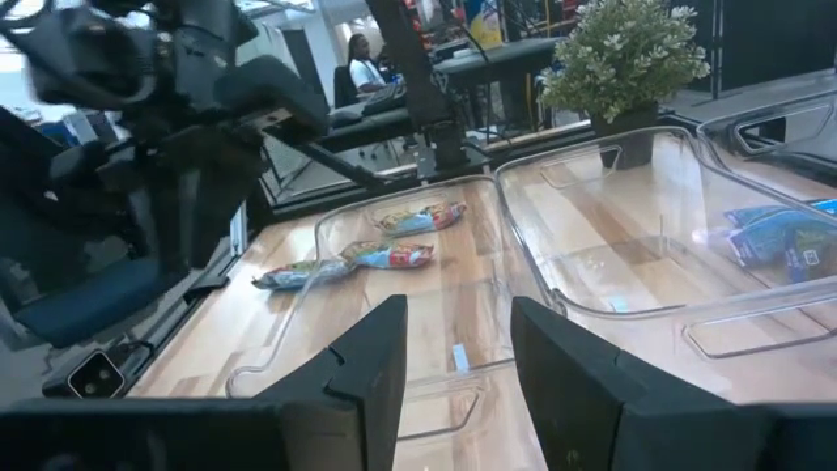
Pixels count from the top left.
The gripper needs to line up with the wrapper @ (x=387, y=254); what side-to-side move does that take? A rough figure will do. 2 inches to the left
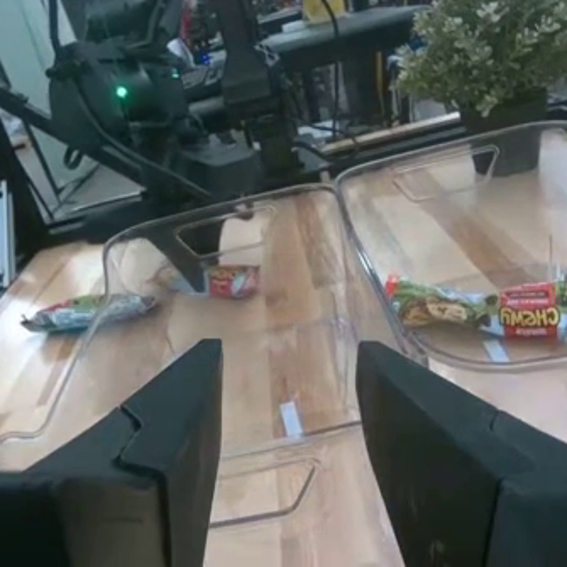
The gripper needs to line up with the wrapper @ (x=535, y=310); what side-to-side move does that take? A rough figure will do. 7 inches to the right
